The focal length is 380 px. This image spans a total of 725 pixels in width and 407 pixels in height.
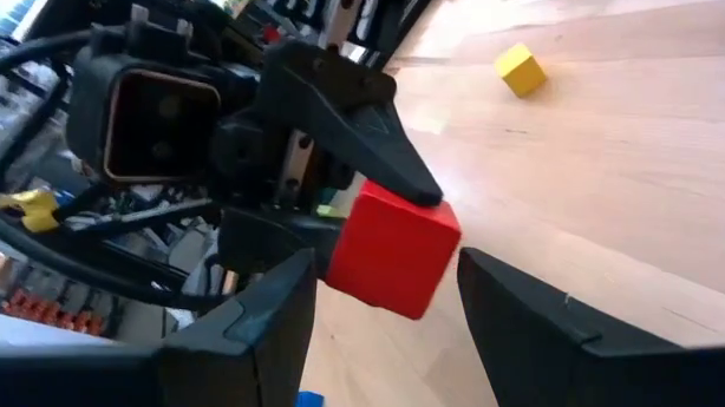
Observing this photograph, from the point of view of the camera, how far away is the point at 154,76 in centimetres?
14.1

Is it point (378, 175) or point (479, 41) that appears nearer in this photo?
point (378, 175)

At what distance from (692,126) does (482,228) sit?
5.70 inches

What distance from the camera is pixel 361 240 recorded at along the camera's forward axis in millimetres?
105

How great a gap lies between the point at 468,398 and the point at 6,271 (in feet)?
12.623

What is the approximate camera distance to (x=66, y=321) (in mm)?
2951

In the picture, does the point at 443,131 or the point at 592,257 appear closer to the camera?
the point at 592,257

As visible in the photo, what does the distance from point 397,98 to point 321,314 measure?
31.4cm

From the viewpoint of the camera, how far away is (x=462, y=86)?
1.436 ft

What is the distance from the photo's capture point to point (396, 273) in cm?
10.6

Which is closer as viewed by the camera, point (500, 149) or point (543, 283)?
point (543, 283)

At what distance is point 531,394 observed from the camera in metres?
0.077

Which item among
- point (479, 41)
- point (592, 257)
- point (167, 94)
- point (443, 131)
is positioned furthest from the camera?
point (479, 41)

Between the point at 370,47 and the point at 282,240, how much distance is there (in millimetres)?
98

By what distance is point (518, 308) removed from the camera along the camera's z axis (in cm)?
8.0

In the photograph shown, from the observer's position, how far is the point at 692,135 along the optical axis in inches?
8.98

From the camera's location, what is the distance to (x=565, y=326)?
0.066 metres

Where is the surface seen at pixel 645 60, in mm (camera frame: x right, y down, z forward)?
(205, -104, 278)

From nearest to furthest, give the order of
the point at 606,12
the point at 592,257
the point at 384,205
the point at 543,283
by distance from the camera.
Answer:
the point at 543,283 < the point at 384,205 < the point at 592,257 < the point at 606,12

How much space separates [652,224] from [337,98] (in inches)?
7.71

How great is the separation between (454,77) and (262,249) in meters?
0.382

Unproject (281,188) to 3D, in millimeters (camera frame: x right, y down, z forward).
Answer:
(-37, -7, 173)

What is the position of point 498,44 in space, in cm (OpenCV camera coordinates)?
(15.2, -17.8, 42.8)
